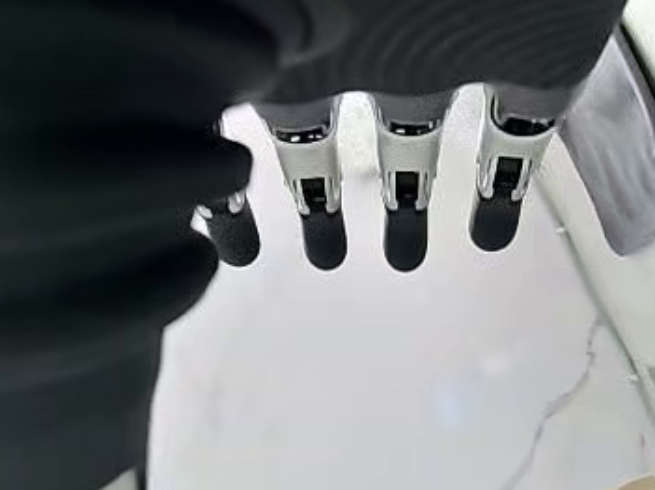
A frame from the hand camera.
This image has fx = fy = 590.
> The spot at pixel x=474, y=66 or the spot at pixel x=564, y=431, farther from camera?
The spot at pixel x=564, y=431
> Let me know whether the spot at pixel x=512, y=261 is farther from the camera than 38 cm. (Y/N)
Y
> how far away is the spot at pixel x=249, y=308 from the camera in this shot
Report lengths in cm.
About 67.3 cm
